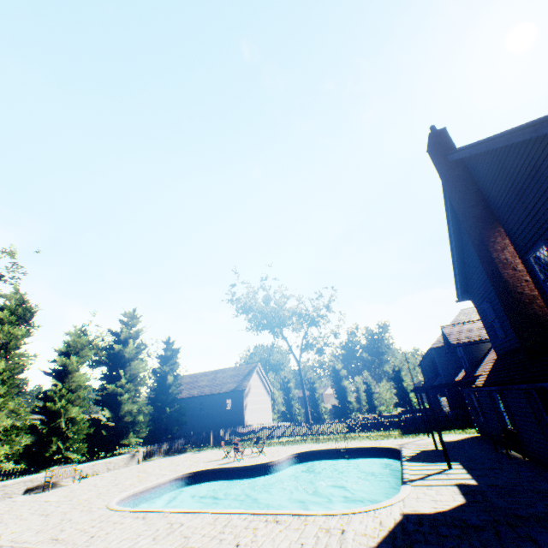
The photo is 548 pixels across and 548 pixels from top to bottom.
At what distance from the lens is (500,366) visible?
10172 mm

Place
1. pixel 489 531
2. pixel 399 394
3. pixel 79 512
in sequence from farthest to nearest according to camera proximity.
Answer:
pixel 399 394, pixel 79 512, pixel 489 531

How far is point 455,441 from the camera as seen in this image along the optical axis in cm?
1698

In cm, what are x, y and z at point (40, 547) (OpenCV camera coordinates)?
(-482, 566, 566)

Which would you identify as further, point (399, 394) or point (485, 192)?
point (399, 394)

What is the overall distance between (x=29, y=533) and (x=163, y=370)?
23867 millimetres

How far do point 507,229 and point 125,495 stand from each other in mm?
18789

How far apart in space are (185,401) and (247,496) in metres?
32.5

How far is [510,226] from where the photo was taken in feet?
26.8

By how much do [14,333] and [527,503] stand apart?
86.2 feet

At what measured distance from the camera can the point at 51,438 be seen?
19.0m

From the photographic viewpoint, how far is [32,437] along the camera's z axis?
1841 cm

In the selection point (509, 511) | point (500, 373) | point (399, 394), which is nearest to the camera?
point (509, 511)

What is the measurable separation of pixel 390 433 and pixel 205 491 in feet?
52.1

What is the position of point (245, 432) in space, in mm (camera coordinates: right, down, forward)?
(-3056, 16920, 29188)

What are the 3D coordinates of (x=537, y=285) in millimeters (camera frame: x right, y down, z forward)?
(7353, 323, 7652)

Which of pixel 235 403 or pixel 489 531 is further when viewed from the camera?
pixel 235 403

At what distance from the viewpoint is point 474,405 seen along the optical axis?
1762 cm

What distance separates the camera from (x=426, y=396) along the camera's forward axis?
492 inches

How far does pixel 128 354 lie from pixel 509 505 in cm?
2764

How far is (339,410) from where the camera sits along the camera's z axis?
51.8m

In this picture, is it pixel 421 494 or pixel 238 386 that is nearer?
pixel 421 494

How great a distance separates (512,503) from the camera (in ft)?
24.5
